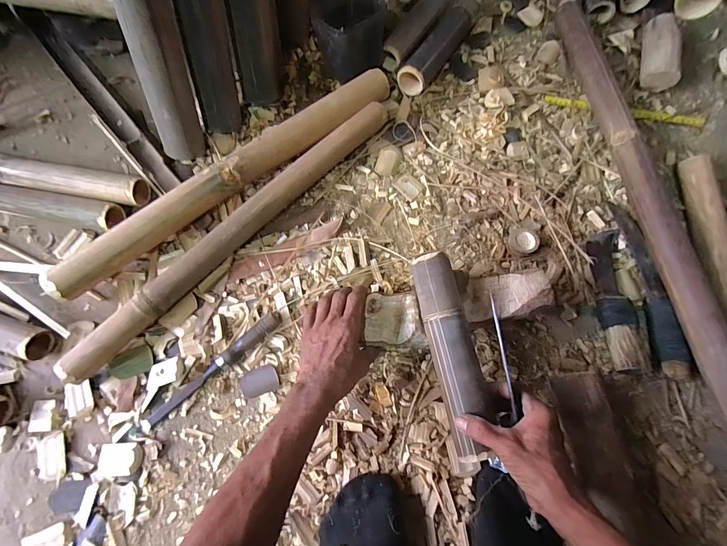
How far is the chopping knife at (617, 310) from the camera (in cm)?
54.9
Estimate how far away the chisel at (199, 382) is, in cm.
53.3
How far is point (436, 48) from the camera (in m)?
0.668
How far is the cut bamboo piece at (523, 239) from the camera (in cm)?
59.4
